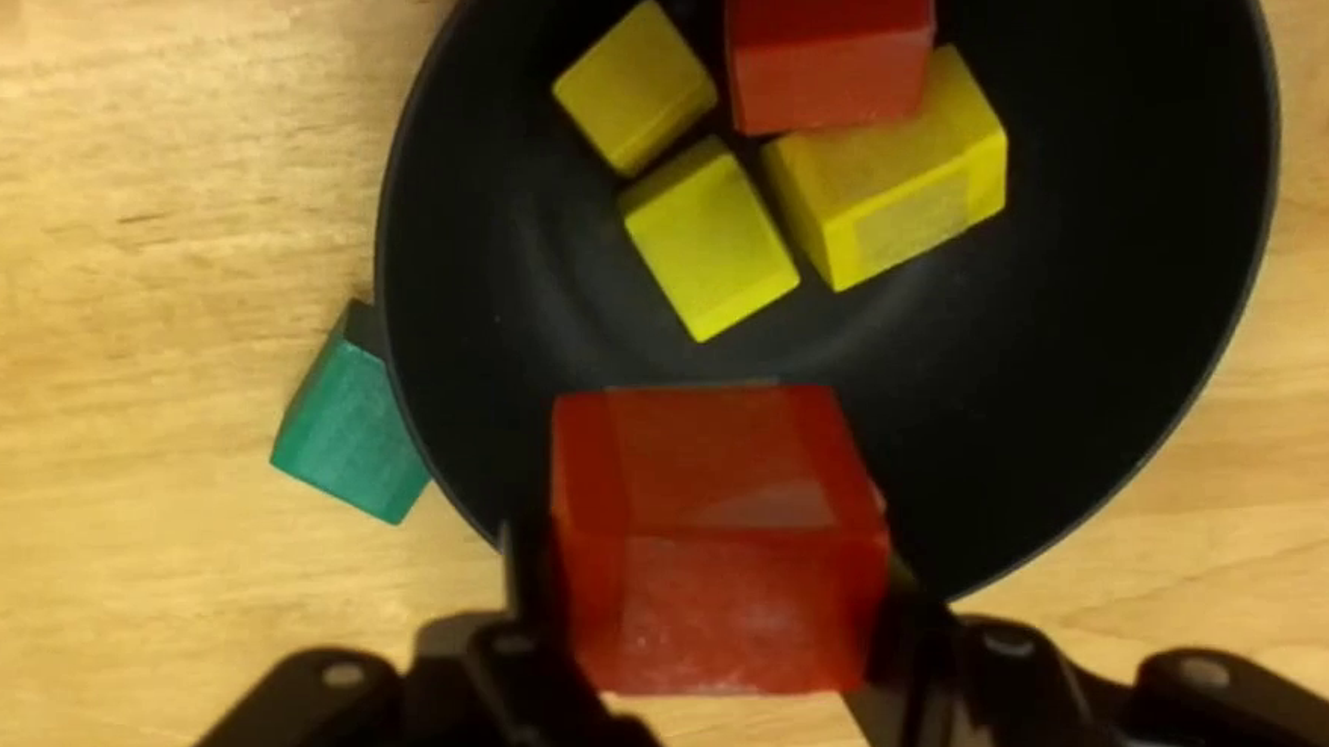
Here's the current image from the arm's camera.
How wide must the gripper open to fit around the red block @ <729, 540>?
A) 9 cm B) 4 cm
B
From the camera, how far is the bowl @ <1124, 312>?
A) 2 cm B) 5 cm C) 11 cm D) 24 cm
D
Compare the depth of the green block @ <354, 419> and the red block @ <729, 540>; which is closer to the camera?
A) the red block B) the green block
A
The bowl @ <1124, 312> from the red block @ <729, 540>, distance?
A) 15 cm B) 124 cm C) 62 cm D) 31 cm
A
